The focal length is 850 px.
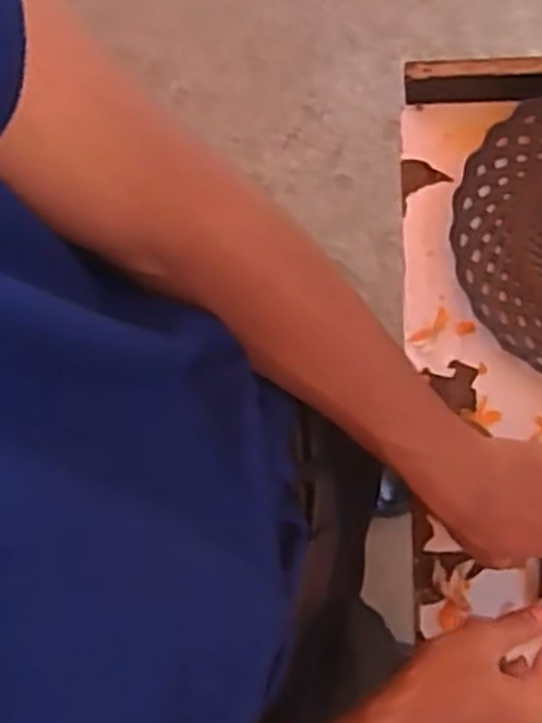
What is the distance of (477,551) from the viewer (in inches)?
20.35

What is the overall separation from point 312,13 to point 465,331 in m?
1.06

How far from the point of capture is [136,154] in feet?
0.94

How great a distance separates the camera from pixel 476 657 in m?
0.48

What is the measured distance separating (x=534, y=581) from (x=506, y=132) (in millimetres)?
332

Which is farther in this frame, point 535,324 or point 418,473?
point 535,324

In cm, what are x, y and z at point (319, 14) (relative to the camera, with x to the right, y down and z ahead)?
(9.1, -61.9, 149.0)

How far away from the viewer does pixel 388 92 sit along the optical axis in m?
1.46

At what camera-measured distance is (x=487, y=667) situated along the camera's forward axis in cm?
48.5

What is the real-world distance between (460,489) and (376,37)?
1.20m

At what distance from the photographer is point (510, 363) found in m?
0.61

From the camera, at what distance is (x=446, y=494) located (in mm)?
469

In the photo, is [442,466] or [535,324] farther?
[535,324]

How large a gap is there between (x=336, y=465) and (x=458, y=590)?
19.3 centimetres

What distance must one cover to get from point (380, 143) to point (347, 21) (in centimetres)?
23.7

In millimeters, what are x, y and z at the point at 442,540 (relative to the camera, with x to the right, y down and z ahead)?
(127, 129, 612)

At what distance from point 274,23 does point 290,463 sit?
126.2 cm

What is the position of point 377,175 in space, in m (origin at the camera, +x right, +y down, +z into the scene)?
(0.188, -0.321, 1.440)

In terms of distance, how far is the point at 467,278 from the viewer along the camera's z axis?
24.21 inches

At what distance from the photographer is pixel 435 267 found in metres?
0.64
